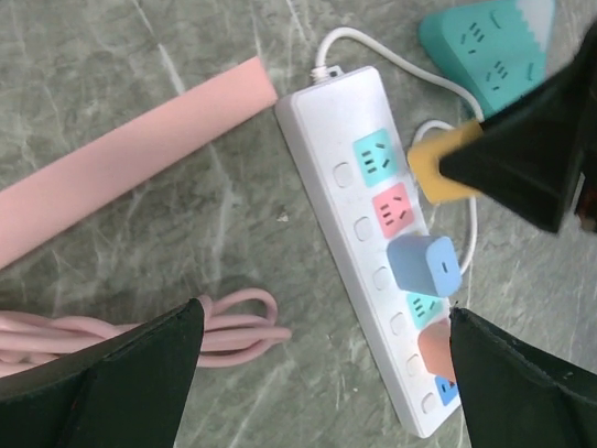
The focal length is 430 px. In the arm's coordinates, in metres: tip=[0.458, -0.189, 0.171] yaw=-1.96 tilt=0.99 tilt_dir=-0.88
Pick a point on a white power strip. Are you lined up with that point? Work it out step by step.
White power strip: at (337, 126)
Going straight down, the gripper lands at: (193, 278)
Gap right in the image ≈ 0.087 m
Gap up in the image ≈ 0.103 m
Image right, in the arm's axes = (cos(yaw), sin(yaw)) = (cos(-1.96), sin(-1.96)) = (-0.379, -0.925)
Image up, in the arm's axes = (-sin(yaw), cos(yaw)) = (0.925, -0.379)
Move = gap right × image right + gap up × image up = 0.087 × (-0.379, -0.925) + 0.103 × (0.925, -0.379) = (0.062, -0.120) m
Target = tip + move = (0.458, -0.189) + (0.062, -0.120) = (0.520, -0.309) m
Length of the move = √(0.062² + (-0.120)²) = 0.135 m
Lined up (within 0.02 m)? 0.135 ≥ 0.02, so no
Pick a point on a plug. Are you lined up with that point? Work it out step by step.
Plug: at (423, 261)
Going straight down, the gripper lands at: (193, 278)
Gap right in the image ≈ 0.137 m
Gap up in the image ≈ 0.012 m
Image right, in the arm's axes = (cos(yaw), sin(yaw)) = (cos(-1.96), sin(-1.96)) = (-0.379, -0.925)
Image up, in the arm's axes = (-sin(yaw), cos(yaw)) = (0.925, -0.379)
Move = gap right × image right + gap up × image up = 0.137 × (-0.379, -0.925) + 0.012 × (0.925, -0.379) = (-0.041, -0.131) m
Target = tip + move = (0.458, -0.189) + (-0.041, -0.131) = (0.417, -0.320) m
Length of the move = √((-0.041)² + (-0.131)²) = 0.137 m
Lined up (within 0.02 m)? 0.137 ≥ 0.02, so no
